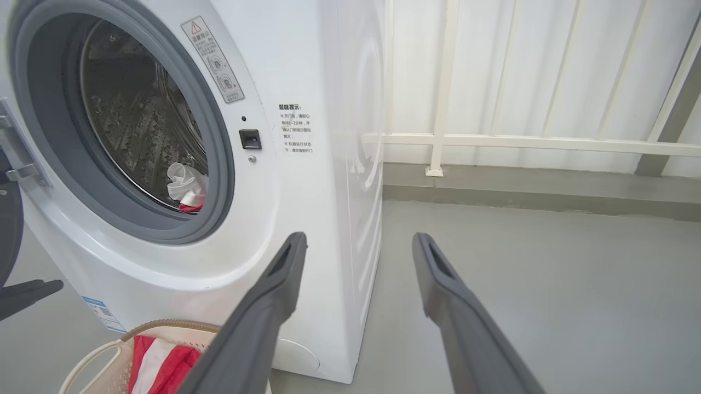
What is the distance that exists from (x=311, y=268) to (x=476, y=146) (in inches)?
43.94

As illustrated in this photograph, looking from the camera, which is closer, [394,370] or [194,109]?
[194,109]

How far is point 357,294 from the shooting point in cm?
44.9

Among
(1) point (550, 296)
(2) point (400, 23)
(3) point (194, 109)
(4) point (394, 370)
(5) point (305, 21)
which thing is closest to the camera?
(5) point (305, 21)

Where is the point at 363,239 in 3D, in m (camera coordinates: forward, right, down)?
(0.485, 0.025, 0.042)

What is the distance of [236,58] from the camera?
9.82 inches

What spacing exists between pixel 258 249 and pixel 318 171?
161 millimetres

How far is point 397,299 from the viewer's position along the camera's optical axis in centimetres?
68.6

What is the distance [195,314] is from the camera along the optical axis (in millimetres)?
468

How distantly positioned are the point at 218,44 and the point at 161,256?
34.6cm

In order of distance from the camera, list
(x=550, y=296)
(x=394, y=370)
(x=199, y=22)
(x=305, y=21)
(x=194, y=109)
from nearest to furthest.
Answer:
(x=305, y=21) → (x=199, y=22) → (x=194, y=109) → (x=394, y=370) → (x=550, y=296)

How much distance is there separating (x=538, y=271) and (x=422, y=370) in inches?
18.41

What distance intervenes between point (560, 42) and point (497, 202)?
1.953 feet

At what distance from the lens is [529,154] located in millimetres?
1163

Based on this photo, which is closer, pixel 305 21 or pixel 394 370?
pixel 305 21

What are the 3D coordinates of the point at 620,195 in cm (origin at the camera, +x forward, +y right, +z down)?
(94.8, 99.4, -7.6)

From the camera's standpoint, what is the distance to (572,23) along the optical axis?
85.2 cm

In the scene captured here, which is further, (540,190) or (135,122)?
(540,190)

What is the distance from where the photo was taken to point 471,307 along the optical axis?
7.3cm

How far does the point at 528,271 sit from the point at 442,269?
0.824 m

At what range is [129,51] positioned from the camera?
52.1 centimetres

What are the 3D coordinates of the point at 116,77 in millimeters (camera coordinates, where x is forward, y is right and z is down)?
(496, -446, -265)

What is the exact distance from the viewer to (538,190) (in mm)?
1007
